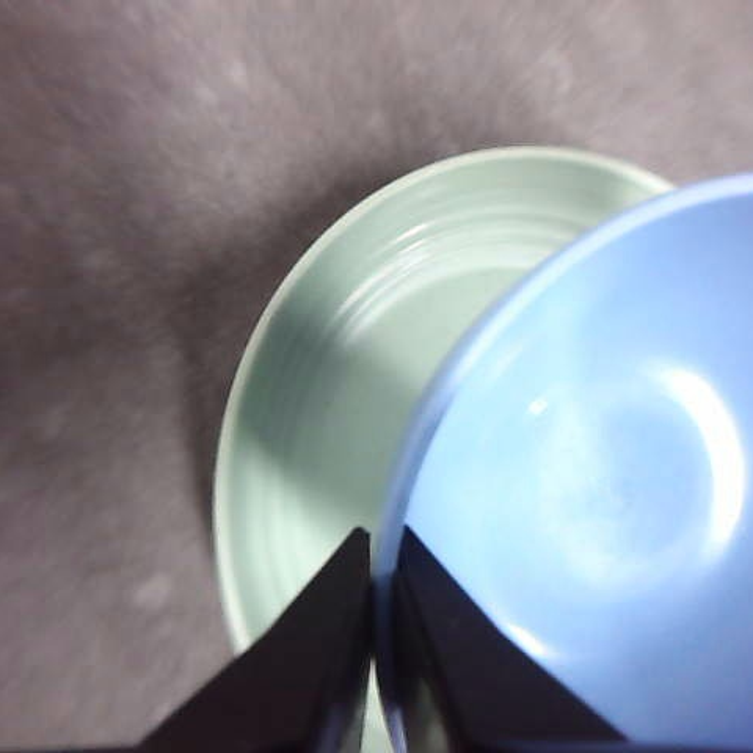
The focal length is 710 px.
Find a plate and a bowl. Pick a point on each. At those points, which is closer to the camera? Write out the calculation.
Plate: at (356, 330), depth ≈ 21.2 cm
Bowl: at (634, 466), depth ≈ 16.3 cm
Compare the depths: 16.3 < 21.2
Answer: bowl
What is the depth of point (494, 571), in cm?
15.7
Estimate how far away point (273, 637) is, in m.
0.086
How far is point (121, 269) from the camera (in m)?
0.200
